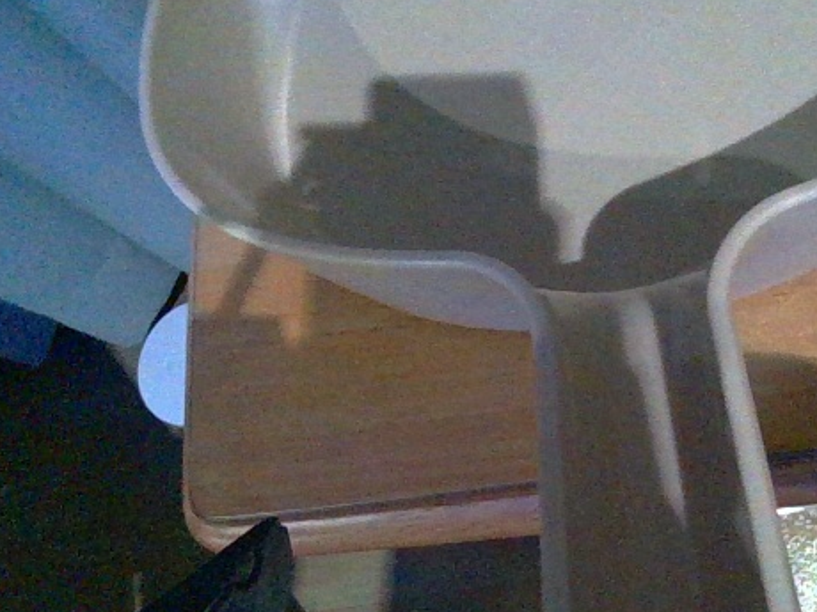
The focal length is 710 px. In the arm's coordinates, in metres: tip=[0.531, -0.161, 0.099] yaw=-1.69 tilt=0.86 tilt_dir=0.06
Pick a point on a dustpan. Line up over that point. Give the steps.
Dustpan: at (526, 110)
Going straight down, the gripper lands at: (568, 551)
Offset right in the image ≈ -0.017 m
Offset up in the image ≈ 0.132 m
Image right, in the arm's axes = (cos(yaw), sin(yaw)) = (cos(-1.69), sin(-1.69)) = (-0.119, -0.993)
Image up, in the arm's axes = (-sin(yaw), cos(yaw)) = (0.993, -0.119)
Move = offset right × image right + offset up × image up = -0.017 × (-0.119, -0.993) + 0.132 × (0.993, -0.119) = (0.133, 0.001) m
Target = tip + move = (0.531, -0.161) + (0.133, 0.001) = (0.664, -0.160) m
Distance to move = √(0.133² + 0.001²) = 0.133 m
Lined up before moving (within 0.02 m)? 0.133 ≥ 0.02, so no
